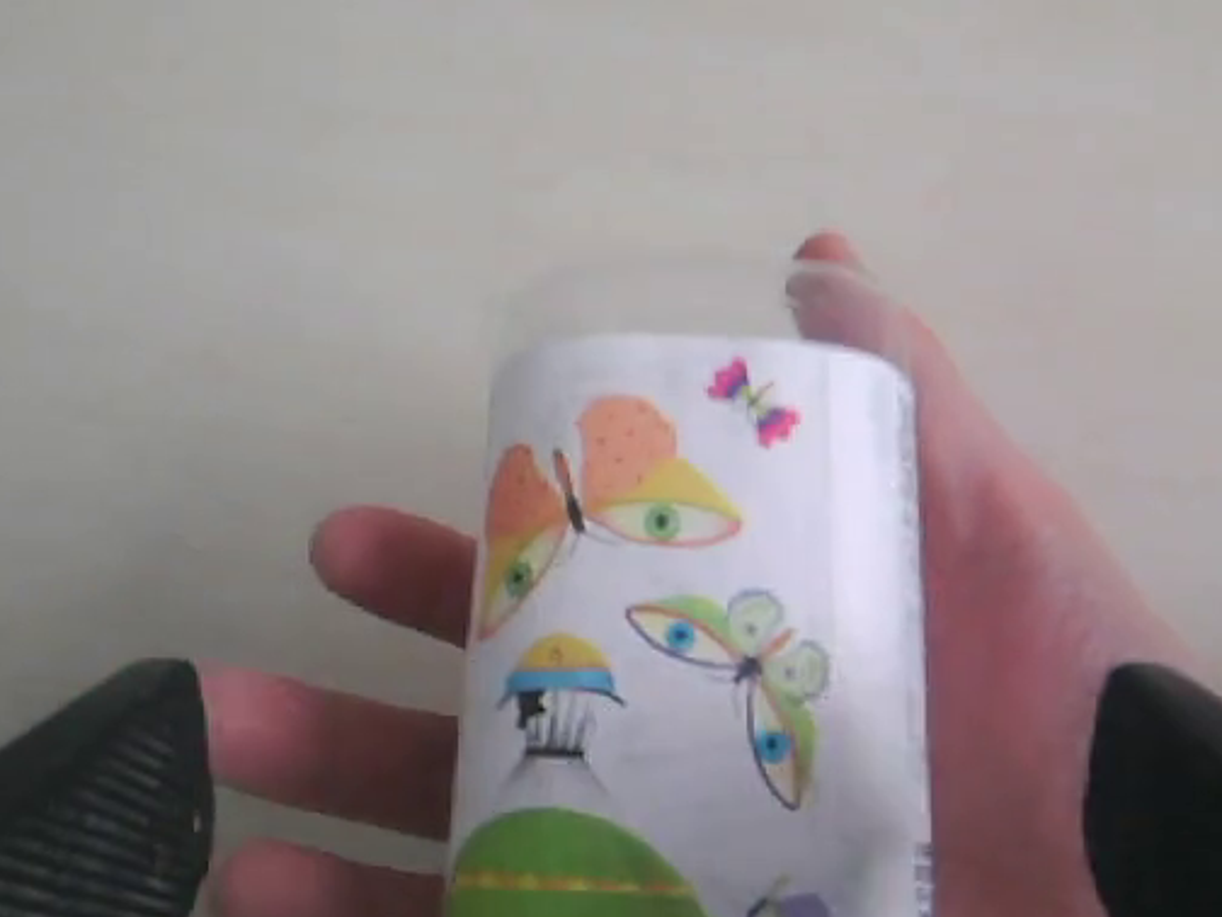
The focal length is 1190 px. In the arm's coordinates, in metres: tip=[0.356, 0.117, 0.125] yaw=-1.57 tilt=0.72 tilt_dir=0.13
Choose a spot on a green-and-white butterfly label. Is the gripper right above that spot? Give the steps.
Green-and-white butterfly label: at (699, 612)
Where the gripper would land: (660, 752)
Offset right in the picture ≈ 0.004 m
Offset up in the picture ≈ 0.014 m
Picture right, in the arm's axes = (cos(yaw), sin(yaw)) = (cos(-1.57), sin(-1.57)) = (0.001, -1.000)
Picture up, in the arm's axes = (-sin(yaw), cos(yaw)) = (1.000, 0.001)
Move = offset right × picture right + offset up × picture up = 0.004 × (0.001, -1.000) + 0.014 × (1.000, 0.001) = (0.014, -0.004) m
New position = tip + move = (0.356, 0.117) + (0.014, -0.004) = (0.370, 0.113) m
Length of the move = √(0.014² + (-0.004)²) = 0.015 m
Lined up (within 0.02 m)? 0.015 < 0.02, so yes
